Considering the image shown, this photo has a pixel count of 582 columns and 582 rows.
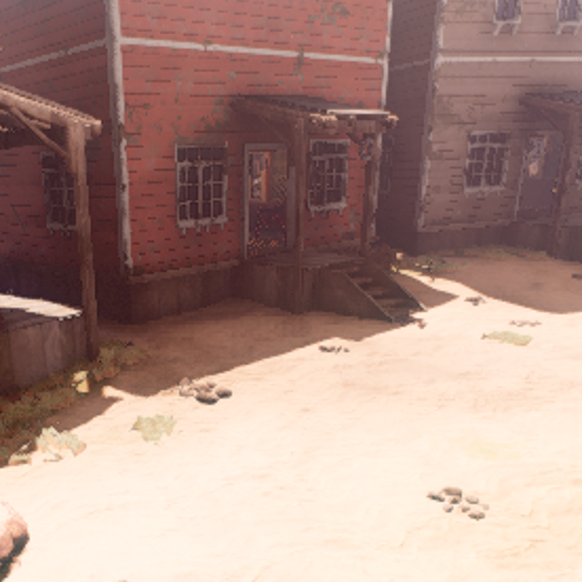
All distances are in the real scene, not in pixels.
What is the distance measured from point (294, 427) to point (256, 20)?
9.61 meters

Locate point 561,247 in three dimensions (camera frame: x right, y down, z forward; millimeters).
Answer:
(6879, -816, 20343)

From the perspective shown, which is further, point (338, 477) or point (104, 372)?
point (104, 372)

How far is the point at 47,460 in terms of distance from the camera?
7.09 m

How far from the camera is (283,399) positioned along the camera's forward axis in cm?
915

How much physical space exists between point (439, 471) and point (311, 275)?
7.55 m

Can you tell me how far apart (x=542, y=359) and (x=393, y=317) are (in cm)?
313

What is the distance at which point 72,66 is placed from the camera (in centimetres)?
1326

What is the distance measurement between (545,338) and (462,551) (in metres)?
7.26

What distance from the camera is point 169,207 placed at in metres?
13.8

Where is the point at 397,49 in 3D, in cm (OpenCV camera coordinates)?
(253, -608, 2084)

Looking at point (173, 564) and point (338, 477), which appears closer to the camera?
point (173, 564)

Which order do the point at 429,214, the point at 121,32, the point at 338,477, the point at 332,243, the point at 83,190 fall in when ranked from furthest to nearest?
1. the point at 429,214
2. the point at 332,243
3. the point at 121,32
4. the point at 83,190
5. the point at 338,477

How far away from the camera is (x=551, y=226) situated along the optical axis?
20.5 m

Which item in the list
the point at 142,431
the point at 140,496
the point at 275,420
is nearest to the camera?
the point at 140,496

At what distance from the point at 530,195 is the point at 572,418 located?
20.0 m

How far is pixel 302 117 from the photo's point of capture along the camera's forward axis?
45.3 feet

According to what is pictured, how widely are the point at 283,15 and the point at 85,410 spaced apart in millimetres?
10091

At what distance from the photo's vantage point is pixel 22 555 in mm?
5181

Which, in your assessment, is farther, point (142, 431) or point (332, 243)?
point (332, 243)

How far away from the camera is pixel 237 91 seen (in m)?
14.8

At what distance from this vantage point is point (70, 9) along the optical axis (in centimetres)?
1304

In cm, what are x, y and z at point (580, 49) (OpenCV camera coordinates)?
(734, -599, 2189)
